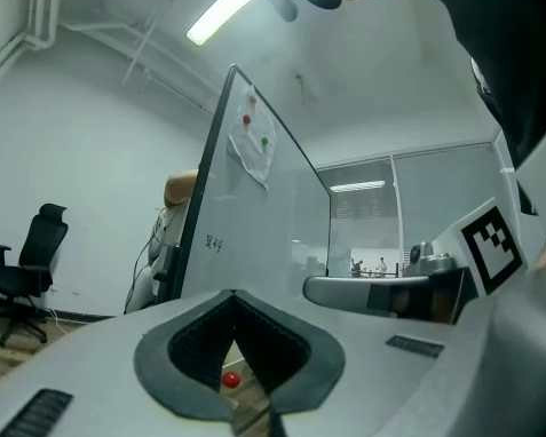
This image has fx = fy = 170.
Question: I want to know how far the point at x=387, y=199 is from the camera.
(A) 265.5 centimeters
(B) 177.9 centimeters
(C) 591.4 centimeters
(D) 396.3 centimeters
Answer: B

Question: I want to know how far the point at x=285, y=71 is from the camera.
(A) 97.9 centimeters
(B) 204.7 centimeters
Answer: B

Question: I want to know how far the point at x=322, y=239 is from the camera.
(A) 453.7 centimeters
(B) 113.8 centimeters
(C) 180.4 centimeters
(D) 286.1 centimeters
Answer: B

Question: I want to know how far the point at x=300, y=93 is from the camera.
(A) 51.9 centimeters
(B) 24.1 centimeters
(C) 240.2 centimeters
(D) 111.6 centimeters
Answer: C

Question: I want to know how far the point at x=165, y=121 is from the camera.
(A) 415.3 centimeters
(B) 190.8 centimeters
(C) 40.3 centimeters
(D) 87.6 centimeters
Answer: B

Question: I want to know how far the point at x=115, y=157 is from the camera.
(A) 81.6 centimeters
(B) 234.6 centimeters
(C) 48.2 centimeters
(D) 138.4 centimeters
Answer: D

